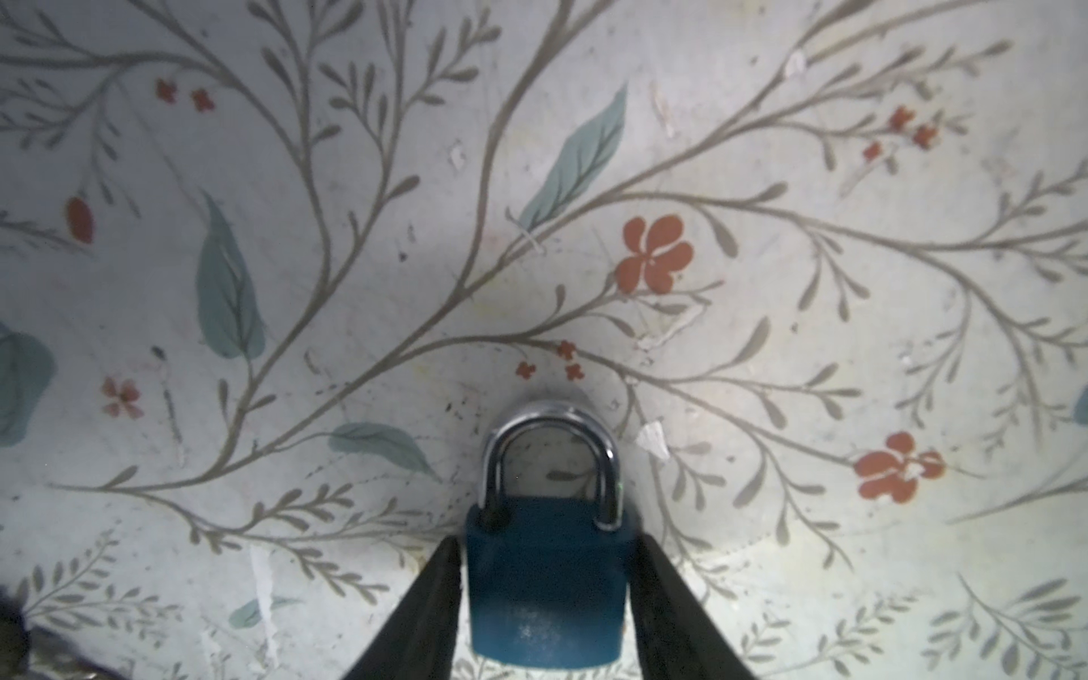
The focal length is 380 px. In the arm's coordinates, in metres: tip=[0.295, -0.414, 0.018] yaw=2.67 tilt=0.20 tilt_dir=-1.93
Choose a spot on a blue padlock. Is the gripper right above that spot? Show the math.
Blue padlock: at (544, 594)
Spot straight below the gripper: (540, 561)
Error right in the image ≈ 0.001 m
Error up in the image ≈ 0.003 m
Image right, in the arm's axes = (cos(yaw), sin(yaw)) = (cos(2.67), sin(2.67)) = (-0.891, 0.454)
Image up, in the arm's axes = (-sin(yaw), cos(yaw)) = (-0.454, -0.891)
Move = error right × image right + error up × image up = 0.001 × (-0.891, 0.454) + 0.003 × (-0.454, -0.891) = (-0.002, -0.002) m
New position = tip + move = (0.295, -0.414) + (-0.002, -0.002) = (0.293, -0.416) m
Distance to move = √((-0.002)² + (-0.002)²) = 0.003 m
Lined up (within 0.02 m)? 0.003 < 0.02, so yes
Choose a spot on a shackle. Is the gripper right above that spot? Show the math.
Shackle: at (552, 409)
Spot straight below the gripper: (540, 561)
Error right in the image ≈ 0.002 m
Error up in the image ≈ 0.039 m
Image right, in the arm's axes = (cos(yaw), sin(yaw)) = (cos(2.67), sin(2.67)) = (-0.891, 0.454)
Image up, in the arm's axes = (-sin(yaw), cos(yaw)) = (-0.454, -0.891)
Move = error right × image right + error up × image up = 0.002 × (-0.891, 0.454) + 0.039 × (-0.454, -0.891) = (-0.019, -0.034) m
New position = tip + move = (0.295, -0.414) + (-0.019, -0.034) = (0.276, -0.448) m
Distance to move = √((-0.019)² + (-0.034)²) = 0.039 m
Lined up (within 0.02 m)? 0.039 ≥ 0.02, so no
